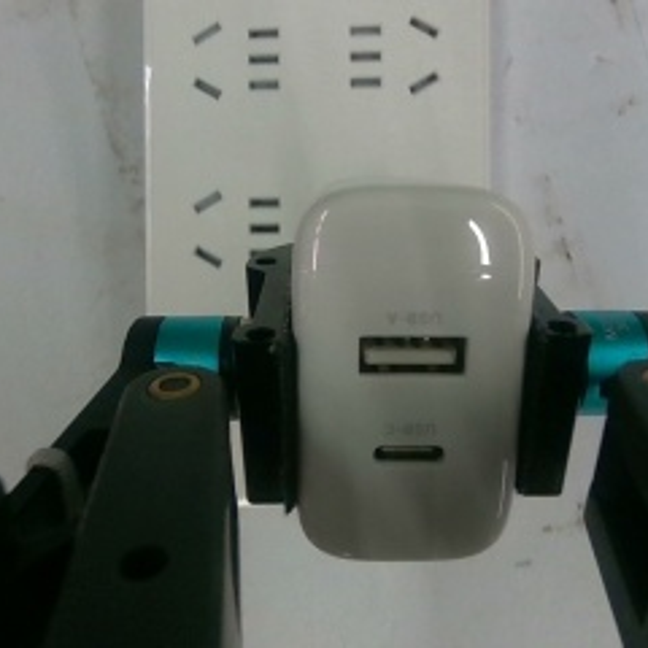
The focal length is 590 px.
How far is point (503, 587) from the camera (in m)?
0.18
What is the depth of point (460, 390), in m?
0.09
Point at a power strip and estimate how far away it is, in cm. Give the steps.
Position in the image: (317, 95)
Edges: (149, 157), (487, 157)
Size in pixels = 487 - 149 = 338 px
Actual size: about 8.4 cm
Depth = focal length * actual size / size in pixels = 590 * 8.4 / 338 = 14.7 cm
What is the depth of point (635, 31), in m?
0.17
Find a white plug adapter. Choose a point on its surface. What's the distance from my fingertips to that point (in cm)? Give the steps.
Where the fingertips would meet: pixel (385, 357), depth: about 11.2 cm
White plug adapter: pixel (414, 260), depth: about 8.7 cm
Ahead = object depth - fingertip depth = 8.7 - 11.2 = -2.5 cm
Right of the fingertips: about 0.2 cm
Down from the fingertips: about -1.6 cm
Total distance = sqrt(ahead^2 + right^2 + down^2) = sqrt((-2.5)^2 + 0.2^2 + (-1.6)^2) = 3.0 cm
